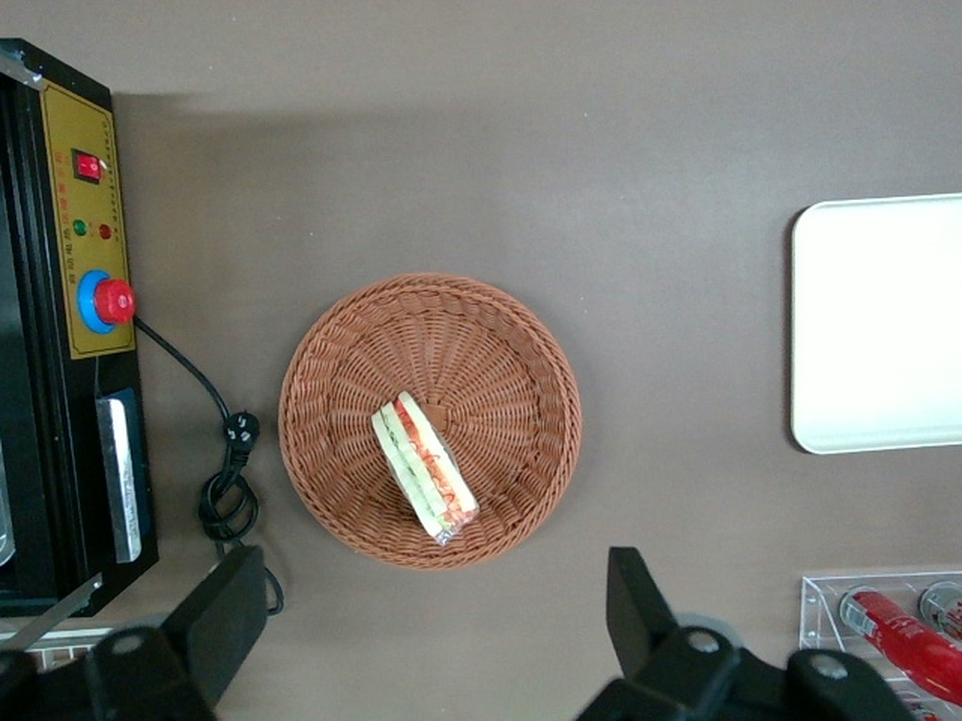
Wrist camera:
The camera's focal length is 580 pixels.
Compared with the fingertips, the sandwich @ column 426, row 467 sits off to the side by thirty-nine millimetres left.
